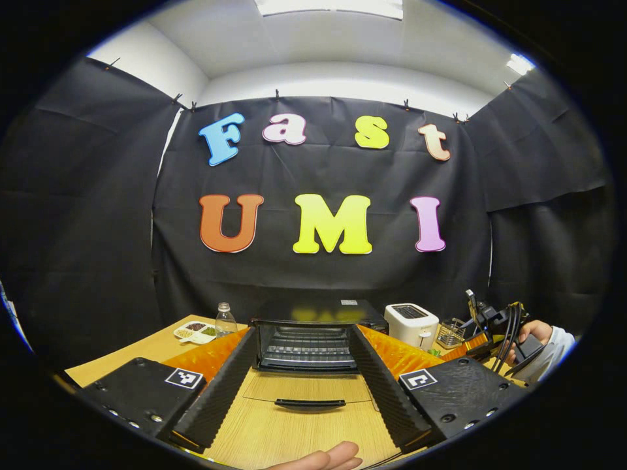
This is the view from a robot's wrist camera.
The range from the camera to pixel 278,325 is 15.8 inches.
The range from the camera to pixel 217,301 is 31.5 inches.
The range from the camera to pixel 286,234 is 33.9 inches.
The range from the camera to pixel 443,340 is 19.3 inches.
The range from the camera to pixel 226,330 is 16.5 inches.
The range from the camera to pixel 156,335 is 18.1 inches.
